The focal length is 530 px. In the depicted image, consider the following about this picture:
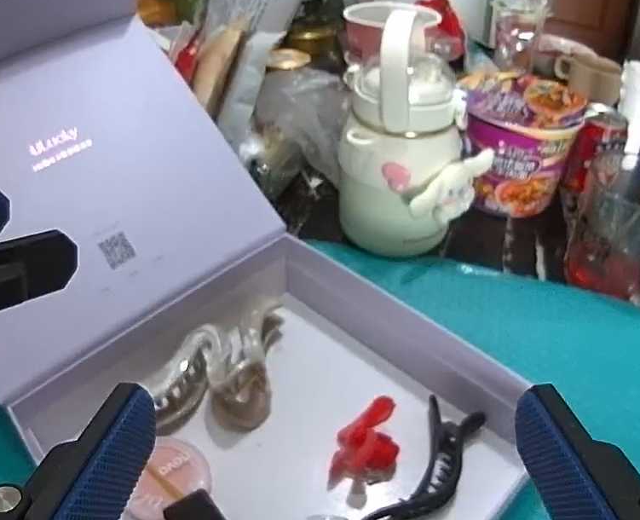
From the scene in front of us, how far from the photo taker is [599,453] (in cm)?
8.4

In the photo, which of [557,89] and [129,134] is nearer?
[129,134]

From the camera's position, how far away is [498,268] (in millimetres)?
433

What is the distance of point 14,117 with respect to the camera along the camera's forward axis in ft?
1.00

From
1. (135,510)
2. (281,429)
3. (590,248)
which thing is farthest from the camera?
(590,248)

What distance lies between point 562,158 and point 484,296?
0.567ft

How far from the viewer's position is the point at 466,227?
48.1 centimetres

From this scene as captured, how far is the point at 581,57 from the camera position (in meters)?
0.68

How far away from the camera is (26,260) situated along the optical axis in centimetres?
13.4

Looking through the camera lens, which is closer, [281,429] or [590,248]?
[281,429]

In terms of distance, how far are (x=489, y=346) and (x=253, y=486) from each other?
182 mm

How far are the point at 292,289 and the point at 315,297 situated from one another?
2.5 centimetres

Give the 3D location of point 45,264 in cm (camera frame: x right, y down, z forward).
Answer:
(-8.1, 0.2, 14.1)

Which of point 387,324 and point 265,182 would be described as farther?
point 265,182

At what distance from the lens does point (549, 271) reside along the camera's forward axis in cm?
42.9

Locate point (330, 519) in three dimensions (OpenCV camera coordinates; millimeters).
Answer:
(5, 139, 258)

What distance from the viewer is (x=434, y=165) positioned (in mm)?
375

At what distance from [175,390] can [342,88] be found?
0.25m

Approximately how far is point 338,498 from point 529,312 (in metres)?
0.20

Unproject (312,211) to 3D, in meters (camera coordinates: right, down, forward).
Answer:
(-0.007, -0.045, 0.496)

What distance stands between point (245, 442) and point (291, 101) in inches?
10.31

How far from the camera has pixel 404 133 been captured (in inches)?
14.33

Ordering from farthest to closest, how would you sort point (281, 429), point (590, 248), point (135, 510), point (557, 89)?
1. point (557, 89)
2. point (590, 248)
3. point (281, 429)
4. point (135, 510)
